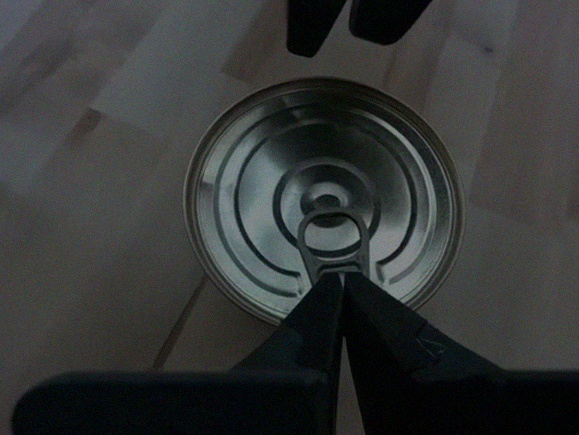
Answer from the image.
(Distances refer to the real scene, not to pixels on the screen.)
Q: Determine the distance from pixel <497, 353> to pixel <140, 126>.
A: 152 mm
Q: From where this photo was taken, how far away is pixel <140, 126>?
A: 155 mm
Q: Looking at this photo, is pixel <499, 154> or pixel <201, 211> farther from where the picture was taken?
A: pixel <499, 154>
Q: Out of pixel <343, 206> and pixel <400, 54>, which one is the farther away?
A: pixel <400, 54>
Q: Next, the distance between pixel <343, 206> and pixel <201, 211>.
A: 42 mm
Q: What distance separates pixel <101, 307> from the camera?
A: 131 mm
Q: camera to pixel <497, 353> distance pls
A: 123 mm
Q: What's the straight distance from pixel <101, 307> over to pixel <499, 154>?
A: 156 mm
